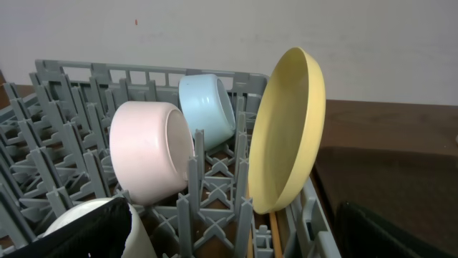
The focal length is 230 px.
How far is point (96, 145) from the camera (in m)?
0.39
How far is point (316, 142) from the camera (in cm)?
18.1
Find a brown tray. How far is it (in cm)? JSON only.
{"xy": [399, 183], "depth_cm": 36.1}
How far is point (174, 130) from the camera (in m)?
0.24
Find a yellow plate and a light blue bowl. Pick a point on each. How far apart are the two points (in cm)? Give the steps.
Yellow plate: at (290, 118), depth ≈ 28.1 cm
Light blue bowl: at (204, 97), depth ≈ 31.2 cm
Gap in the image plane ≈ 11.1 cm
Depth gap = 31.2 − 28.1 = 3.1 cm
Total distance = √(gap in the image plane² + depth gap²) = √(11.1² + 3.1²) = 11.5 cm
